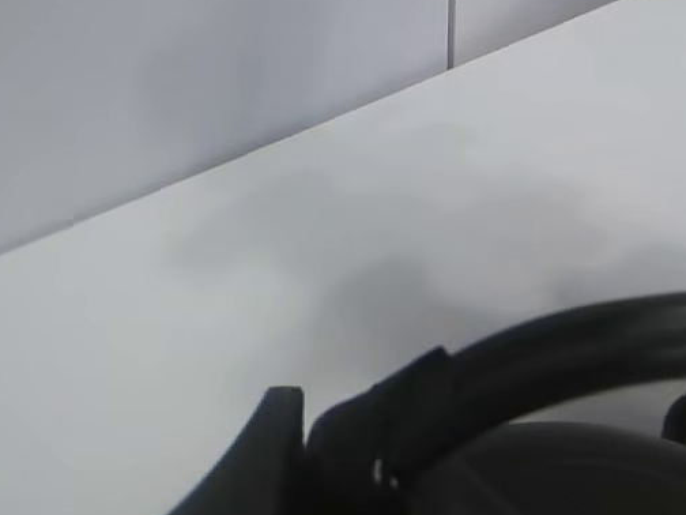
- Is the surface at x=438, y=19 in front of the surface at x=516, y=142, as seen from the camera?
- Nope.
- Would you say the surface at x=289, y=222 is behind the surface at x=402, y=510, depth-wise, from the camera's view?
- Yep.
- how about the surface at x=251, y=314, is it farther than 0.2 meters from the camera
- Yep.
- Work out how far the surface at x=535, y=120 is from the camera's viewpoint. Reply in plain English.
- The surface at x=535, y=120 has a depth from the camera of 0.440 meters.
- Tell me the distance from the camera to the surface at x=100, y=25. Reply in plain English.
- The estimated depth of the surface at x=100, y=25 from the camera is 0.355 meters.
- need distance the surface at x=438, y=19 to the surface at x=251, y=314
Reply in plain English.
- The estimated distance from the surface at x=251, y=314 to the surface at x=438, y=19 is 0.289 meters.
